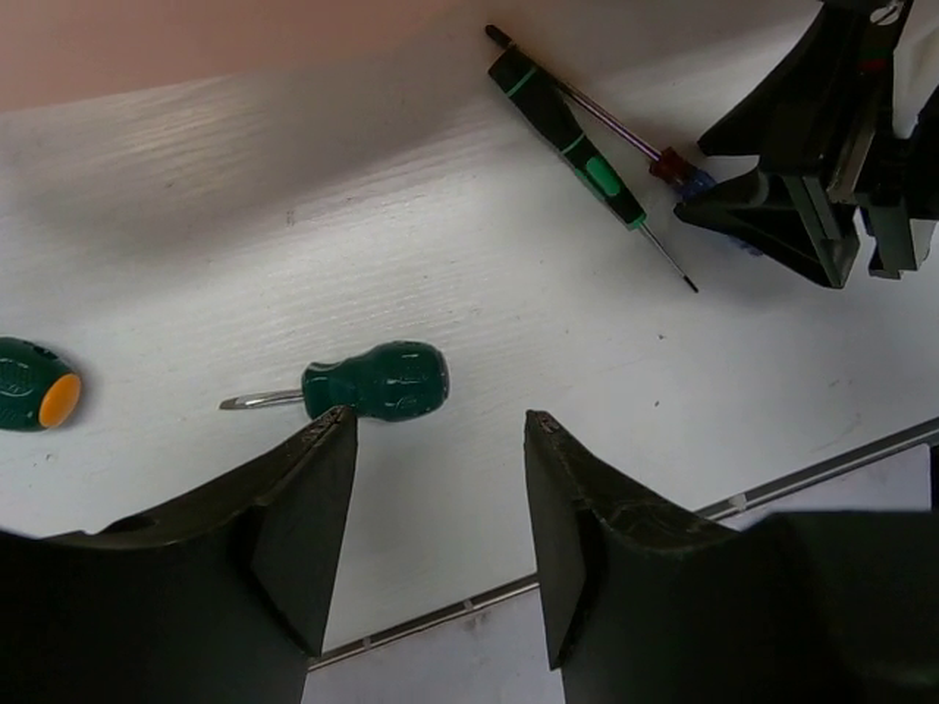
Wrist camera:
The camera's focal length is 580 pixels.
Q1. Suppose the green stubby screwdriver at <374, 385> gets carried past the orange-green stubby screwdriver at <33, 385> to its far side. Would it go right or left across the image?
A1. left

Q2. The arm nudges the orange-green stubby screwdriver at <33, 385> directly toward the green stubby screwdriver at <374, 385>. In which image direction does the orange-green stubby screwdriver at <33, 385> move, left or right?
A2. right

